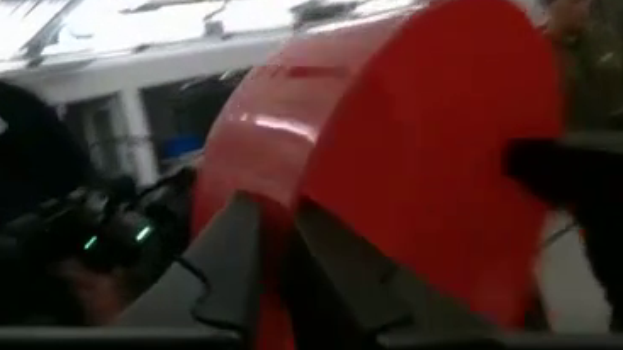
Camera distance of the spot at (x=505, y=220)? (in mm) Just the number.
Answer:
187
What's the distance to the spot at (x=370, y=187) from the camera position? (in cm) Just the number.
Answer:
15.9
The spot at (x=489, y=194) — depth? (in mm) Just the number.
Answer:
185
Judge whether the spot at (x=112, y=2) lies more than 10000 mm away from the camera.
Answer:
no
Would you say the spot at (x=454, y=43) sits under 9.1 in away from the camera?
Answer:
yes
